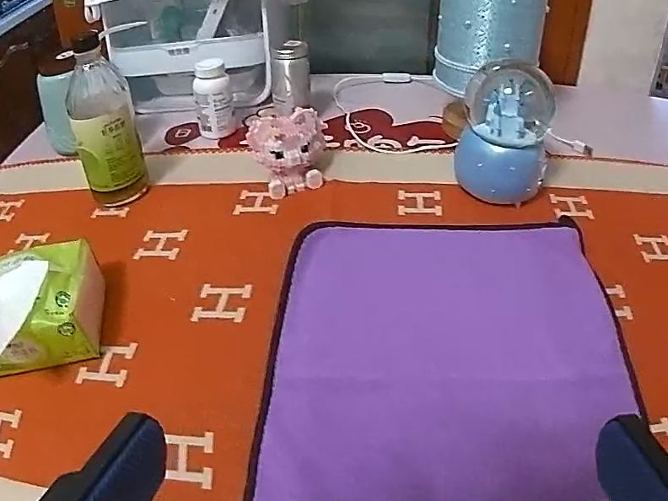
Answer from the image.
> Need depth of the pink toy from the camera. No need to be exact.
524 mm
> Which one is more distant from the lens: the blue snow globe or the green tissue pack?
the blue snow globe
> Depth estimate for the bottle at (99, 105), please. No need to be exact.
458 mm
